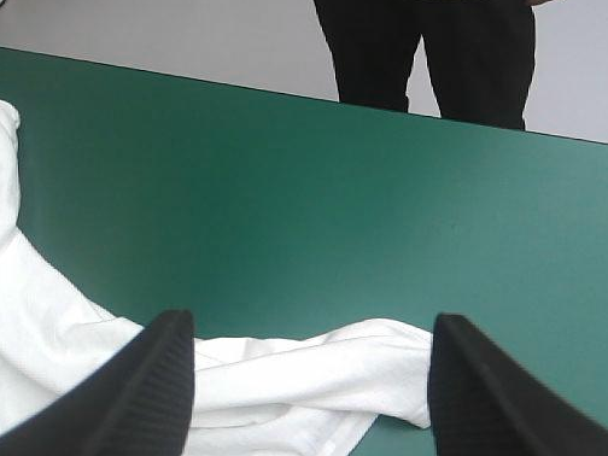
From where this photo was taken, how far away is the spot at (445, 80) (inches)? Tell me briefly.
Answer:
From the viewpoint of this photo, the spot at (445, 80) is 38.5in away.
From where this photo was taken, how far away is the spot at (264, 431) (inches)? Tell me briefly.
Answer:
From the viewpoint of this photo, the spot at (264, 431) is 18.3in away.
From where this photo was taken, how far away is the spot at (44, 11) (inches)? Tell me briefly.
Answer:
From the viewpoint of this photo, the spot at (44, 11) is 80.6in away.
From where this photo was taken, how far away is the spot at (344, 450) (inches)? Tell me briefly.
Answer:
From the viewpoint of this photo, the spot at (344, 450) is 18.0in away.
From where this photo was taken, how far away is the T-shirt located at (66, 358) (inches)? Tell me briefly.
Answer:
From the viewpoint of this photo, the T-shirt located at (66, 358) is 20.2in away.
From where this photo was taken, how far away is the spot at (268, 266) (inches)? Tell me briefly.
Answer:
From the viewpoint of this photo, the spot at (268, 266) is 21.9in away.
